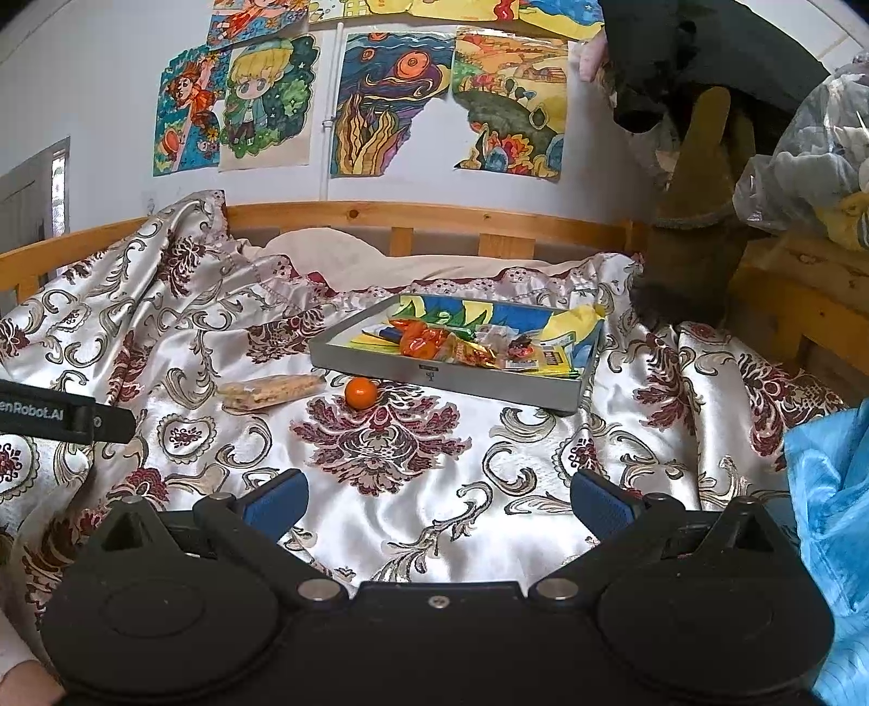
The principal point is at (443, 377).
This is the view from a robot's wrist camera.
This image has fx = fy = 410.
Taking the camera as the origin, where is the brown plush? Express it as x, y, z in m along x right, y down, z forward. 0.324, -0.194, 0.400
